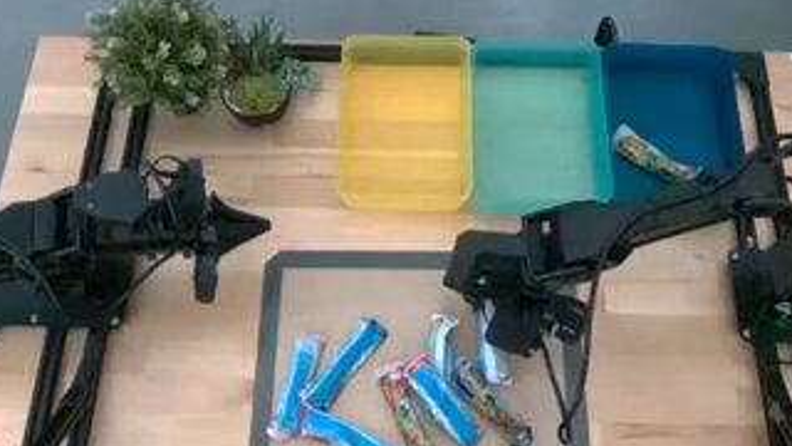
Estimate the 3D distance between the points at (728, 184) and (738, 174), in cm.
1.2
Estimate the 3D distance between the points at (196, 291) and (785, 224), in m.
0.617
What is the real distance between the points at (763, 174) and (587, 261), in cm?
18.7
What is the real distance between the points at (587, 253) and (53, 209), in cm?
58.2
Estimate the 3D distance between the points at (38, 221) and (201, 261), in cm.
18.0
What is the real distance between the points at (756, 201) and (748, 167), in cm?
3.3
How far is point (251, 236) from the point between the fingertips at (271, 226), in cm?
2.8
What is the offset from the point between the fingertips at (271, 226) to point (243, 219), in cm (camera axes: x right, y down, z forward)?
-3.0, -1.0, -1.7
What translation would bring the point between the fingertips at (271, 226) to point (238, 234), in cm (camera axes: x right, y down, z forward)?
-3.2, 0.7, -3.6
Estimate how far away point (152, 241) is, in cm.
90.6
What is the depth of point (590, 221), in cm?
79.5
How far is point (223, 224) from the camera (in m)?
0.934
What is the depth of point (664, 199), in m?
0.747
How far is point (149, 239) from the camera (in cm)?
90.4
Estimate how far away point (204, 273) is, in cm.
88.0
